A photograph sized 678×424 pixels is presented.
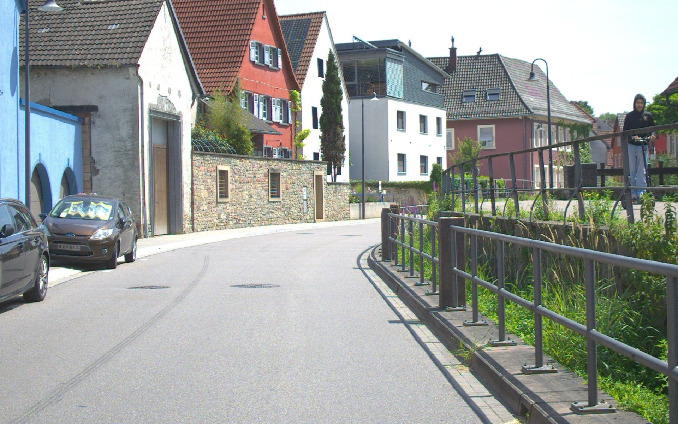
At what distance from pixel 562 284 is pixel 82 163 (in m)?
26.5

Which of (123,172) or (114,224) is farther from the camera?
(123,172)

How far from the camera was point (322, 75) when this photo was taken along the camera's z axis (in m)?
64.6

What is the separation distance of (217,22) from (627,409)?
2036 inches

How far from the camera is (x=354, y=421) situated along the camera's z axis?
8206 mm

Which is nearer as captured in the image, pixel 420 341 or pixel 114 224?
pixel 420 341

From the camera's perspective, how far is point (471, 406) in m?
8.86

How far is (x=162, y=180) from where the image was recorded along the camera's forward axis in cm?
3982

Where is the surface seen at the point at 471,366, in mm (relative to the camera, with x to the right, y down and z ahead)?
(1228, 1433, 10989)

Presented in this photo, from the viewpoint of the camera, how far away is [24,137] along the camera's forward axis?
30.6 m

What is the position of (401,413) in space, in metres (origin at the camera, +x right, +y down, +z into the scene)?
(0.46, 1.43, 8.50)

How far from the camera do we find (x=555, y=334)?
1020 cm

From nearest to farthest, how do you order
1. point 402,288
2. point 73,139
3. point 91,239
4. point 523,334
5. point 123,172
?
point 523,334 → point 402,288 → point 91,239 → point 73,139 → point 123,172

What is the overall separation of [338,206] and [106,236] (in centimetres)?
3448

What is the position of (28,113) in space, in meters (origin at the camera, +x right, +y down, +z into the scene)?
(-7.92, -2.40, 31.05)

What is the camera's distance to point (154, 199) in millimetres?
38817

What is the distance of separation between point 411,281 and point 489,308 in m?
5.77

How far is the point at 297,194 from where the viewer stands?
178ft

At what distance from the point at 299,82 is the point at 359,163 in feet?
33.3

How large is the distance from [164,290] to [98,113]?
817 inches

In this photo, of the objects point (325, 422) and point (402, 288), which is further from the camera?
point (402, 288)

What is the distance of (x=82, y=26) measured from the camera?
133 feet

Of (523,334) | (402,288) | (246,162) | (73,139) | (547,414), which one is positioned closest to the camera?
(547,414)
